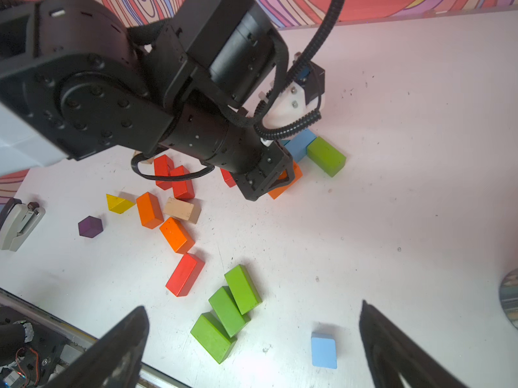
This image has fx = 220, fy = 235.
The Euclidean distance from the gripper fingertips to the orange brick seen at column 150, row 213 is 0.374m.
The gap from the gripper tips to the green brick seen at column 329, row 159 is around 0.318m.
The light blue block seen at column 323, row 342 lies to the gripper's right.
The remaining forward travel before the fingers are even with the light blue block seen at column 323, row 342 is 0.110m.
